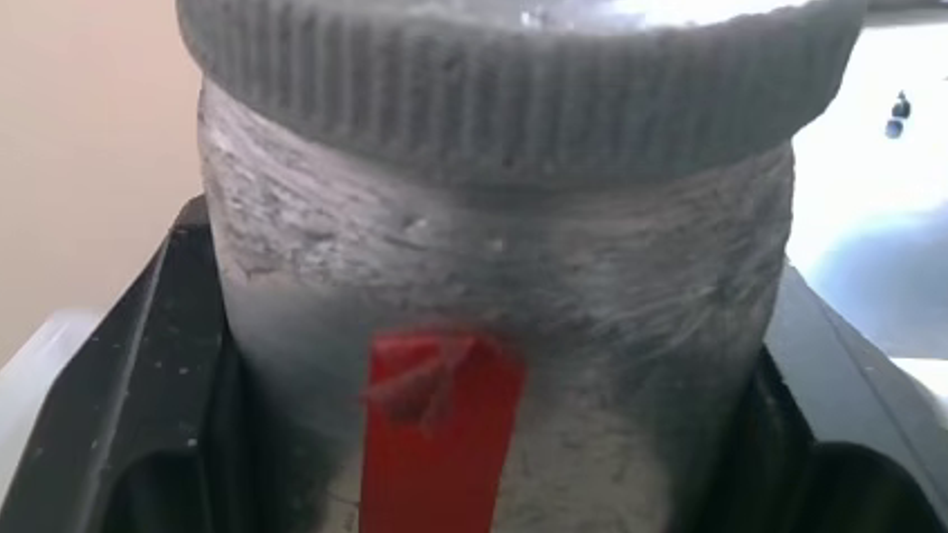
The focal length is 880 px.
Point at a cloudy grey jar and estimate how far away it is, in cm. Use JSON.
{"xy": [516, 59], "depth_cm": 5.2}
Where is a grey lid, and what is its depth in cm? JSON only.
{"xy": [415, 25], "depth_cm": 5.2}
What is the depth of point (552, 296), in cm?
5.6
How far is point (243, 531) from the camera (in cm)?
6.7
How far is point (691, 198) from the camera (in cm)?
5.6
